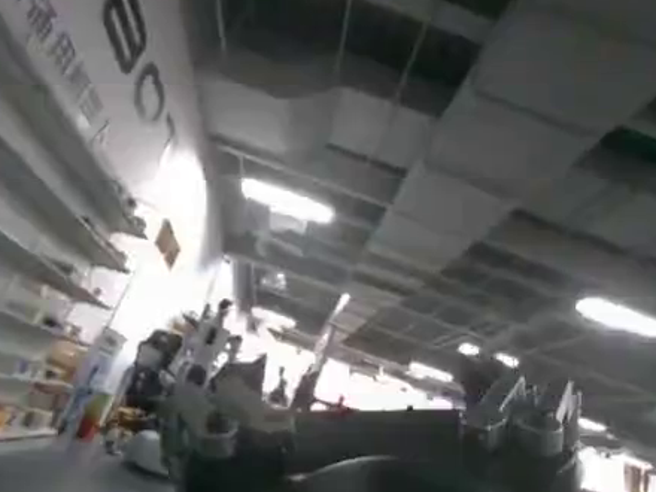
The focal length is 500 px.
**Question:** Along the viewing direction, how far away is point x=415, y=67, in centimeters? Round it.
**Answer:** Approximately 471 centimeters.

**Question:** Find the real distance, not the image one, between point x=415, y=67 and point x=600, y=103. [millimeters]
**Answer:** Approximately 1962 millimeters.

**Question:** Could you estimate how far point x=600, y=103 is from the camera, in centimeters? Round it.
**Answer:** Approximately 318 centimeters.

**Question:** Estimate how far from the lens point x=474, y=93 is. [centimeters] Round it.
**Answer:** Approximately 352 centimeters.

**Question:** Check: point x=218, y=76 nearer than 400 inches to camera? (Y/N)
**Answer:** Y.

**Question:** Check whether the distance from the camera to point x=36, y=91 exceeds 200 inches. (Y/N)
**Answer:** N.

